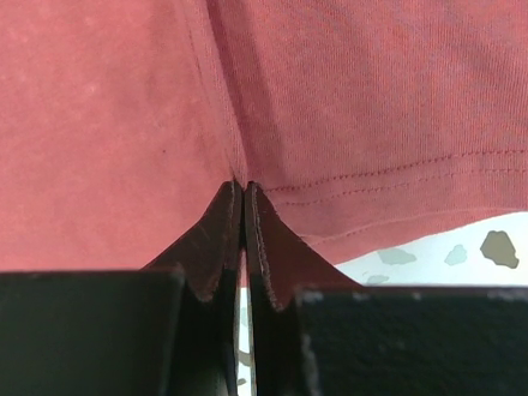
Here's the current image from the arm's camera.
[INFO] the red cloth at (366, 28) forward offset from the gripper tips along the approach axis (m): 0.028
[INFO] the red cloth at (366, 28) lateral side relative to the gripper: right
